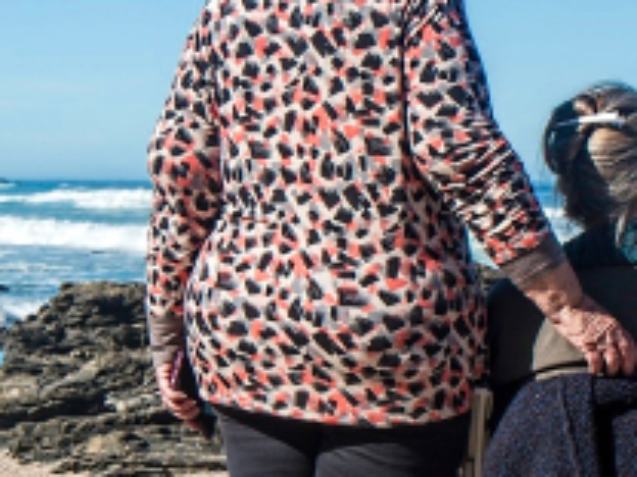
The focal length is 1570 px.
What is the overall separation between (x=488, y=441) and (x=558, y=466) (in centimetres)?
16

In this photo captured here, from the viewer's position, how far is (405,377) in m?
2.64

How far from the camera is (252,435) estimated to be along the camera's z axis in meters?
2.81

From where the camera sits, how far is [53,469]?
392 inches

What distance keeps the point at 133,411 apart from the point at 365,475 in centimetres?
817

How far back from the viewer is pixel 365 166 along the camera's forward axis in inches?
104

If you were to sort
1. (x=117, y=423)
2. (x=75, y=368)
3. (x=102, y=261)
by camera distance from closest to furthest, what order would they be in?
(x=117, y=423), (x=75, y=368), (x=102, y=261)

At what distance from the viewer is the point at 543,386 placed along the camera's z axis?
2.69m

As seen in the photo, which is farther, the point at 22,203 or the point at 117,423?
the point at 22,203

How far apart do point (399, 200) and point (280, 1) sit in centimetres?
40

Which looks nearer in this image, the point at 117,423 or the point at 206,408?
the point at 206,408

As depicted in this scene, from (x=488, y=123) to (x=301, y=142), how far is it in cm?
31

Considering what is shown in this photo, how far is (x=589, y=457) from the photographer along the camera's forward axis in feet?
8.54

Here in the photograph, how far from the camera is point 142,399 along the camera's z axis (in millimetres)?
10985

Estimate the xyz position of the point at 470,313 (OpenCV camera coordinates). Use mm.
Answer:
(256, 128, 2694)

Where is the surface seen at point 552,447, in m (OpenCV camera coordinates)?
(0.39, 0.35, 2.64)

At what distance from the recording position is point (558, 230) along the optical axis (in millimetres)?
3006

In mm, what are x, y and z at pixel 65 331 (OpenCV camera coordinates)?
(-2499, 921, 15408)

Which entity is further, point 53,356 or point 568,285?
point 53,356

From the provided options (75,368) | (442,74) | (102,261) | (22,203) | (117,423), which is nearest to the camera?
(442,74)

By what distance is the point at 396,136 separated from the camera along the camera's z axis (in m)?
2.63

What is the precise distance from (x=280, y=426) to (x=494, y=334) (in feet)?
1.36

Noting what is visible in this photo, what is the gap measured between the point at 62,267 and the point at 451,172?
31.0 meters
